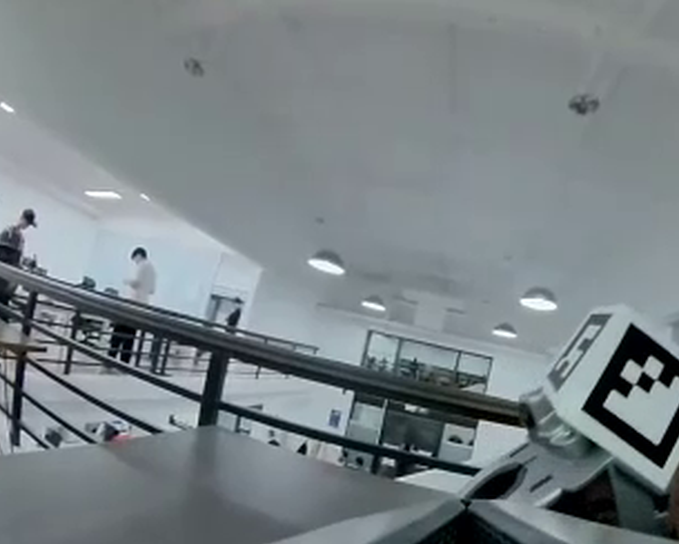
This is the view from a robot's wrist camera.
<question>Which is the closer of the two, point [537, 125] or point [564, 63]?</question>
<answer>Point [564, 63]</answer>
<question>Would you say point [506, 389] or point [635, 250] is farther from the camera?</question>
<answer>Point [506, 389]</answer>
<question>I'd like to know the distance between point [537, 125] and point [417, 357]. Measure in centimetres.</question>
<answer>About 463 centimetres</answer>
<question>How far does the camera sit from point [513, 43] (centimetres)?</question>
<answer>About 223 centimetres</answer>
<question>dist point [635, 250] to point [564, 63] (centimetres)?</question>
<answer>About 257 centimetres</answer>
<question>How do point [417, 357] and point [648, 177] compare, which is closer to the camera?</question>
<answer>Point [648, 177]</answer>
<question>Give the 3D distance separating point [506, 389] and point [513, 43]. Measure in centimetres.</question>
<answer>About 540 centimetres</answer>
